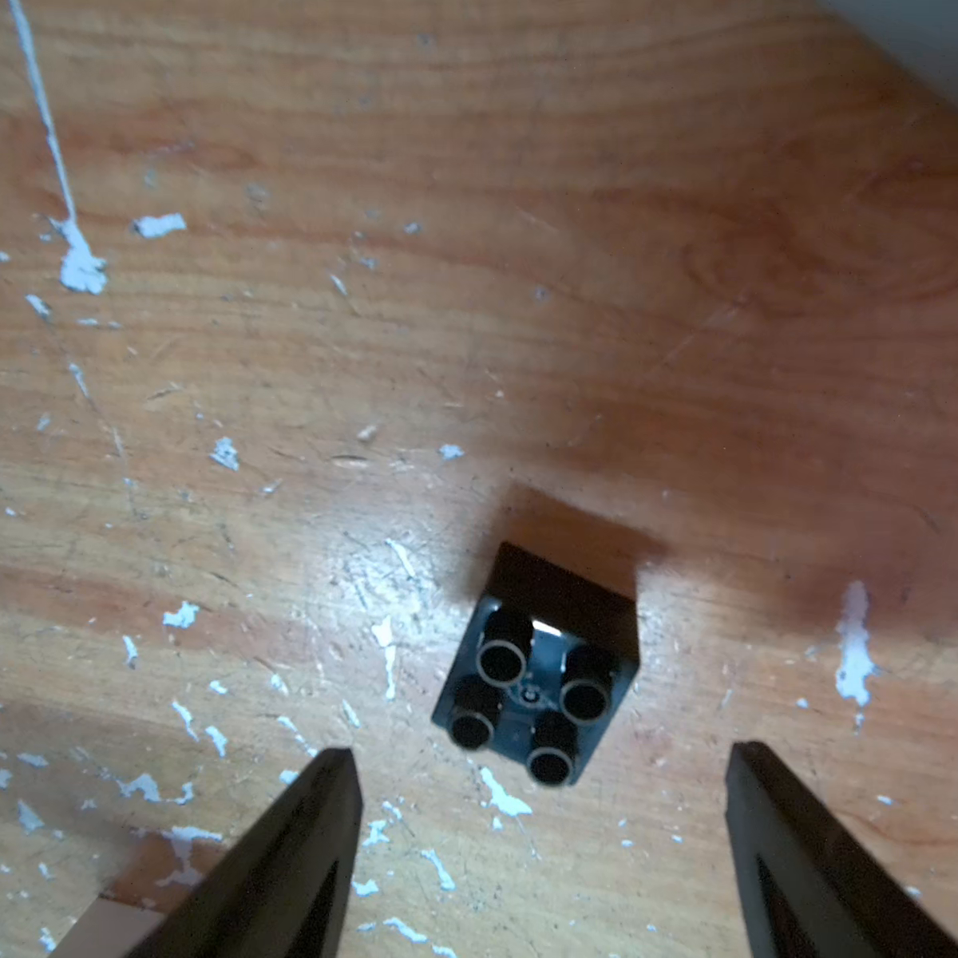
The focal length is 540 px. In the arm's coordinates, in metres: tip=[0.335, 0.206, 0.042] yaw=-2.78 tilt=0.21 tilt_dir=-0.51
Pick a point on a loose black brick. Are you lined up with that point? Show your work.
Loose black brick: pixel (538, 686)
Spot straight below the gripper: (551, 739)
Error right in the image: about -0.003 m
Error up in the image: about 0.010 m
Image right, in the arm's axes = (cos(yaw), sin(yaw)) = (cos(-2.78), sin(-2.78)) = (-0.935, -0.354)
Image up, in the arm's axes = (-sin(yaw), cos(yaw)) = (0.354, -0.935)
Move = error right * image right + error up * image up = -0.003 * (-0.935, -0.354) + 0.010 * (0.354, -0.935) = (0.006, -0.008) m
New position = tip + move = (0.335, 0.206) + (0.006, -0.008) = (0.341, 0.198) m
Distance to move = sqrt(0.006^2 + (-0.008)^2) = 0.010 m
Lined up (within 0.02 m)? 0.010 < 0.02, so yes
